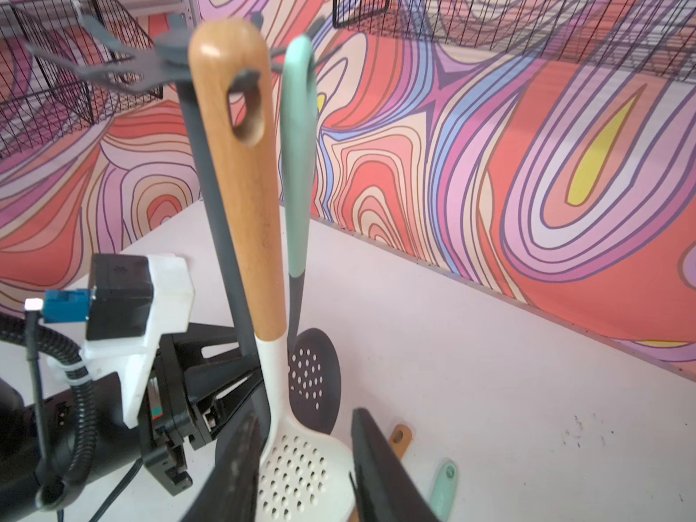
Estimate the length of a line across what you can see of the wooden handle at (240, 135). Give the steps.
Actual size ≈ 11.6 cm
Endpoints: (222, 20), (274, 340)
Size in pixels = √((274 − 222)² + (340 − 20)²) = 324 px
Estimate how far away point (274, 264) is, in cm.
12.1
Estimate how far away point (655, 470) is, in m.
0.37
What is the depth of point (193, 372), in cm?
19.4
